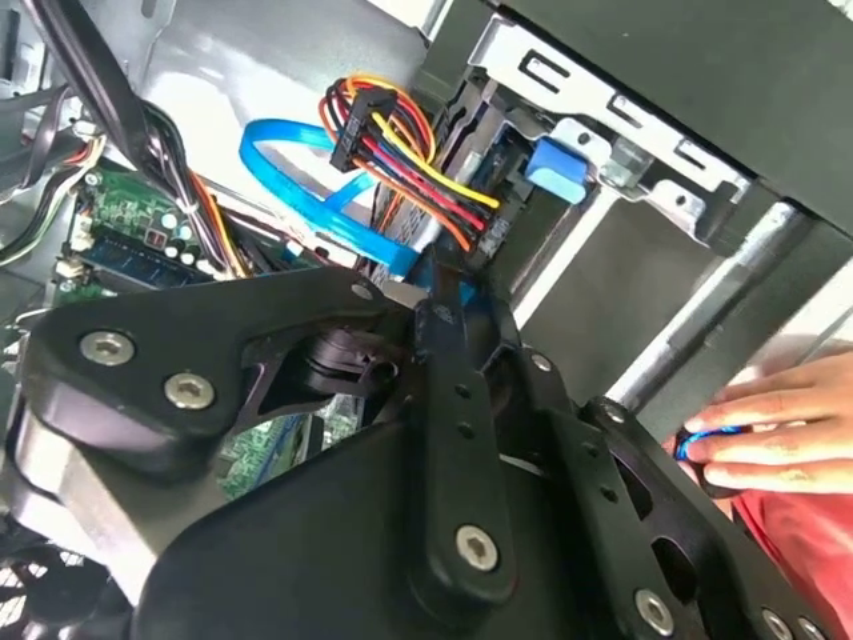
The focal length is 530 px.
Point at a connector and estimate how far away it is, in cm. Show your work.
Location: (371, 100)
Edge pixels: (333, 165), (384, 89)
Size in pixels = √((384 − 333)² + (165 − 89)²) = 92 px
True size ≈ 2.5 cm
Distance = focal length × true size / size in pixels = 530 × 2.5 / 92 = 14.4 cm
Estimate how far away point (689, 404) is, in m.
0.17
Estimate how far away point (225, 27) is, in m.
0.26
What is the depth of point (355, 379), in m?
0.11
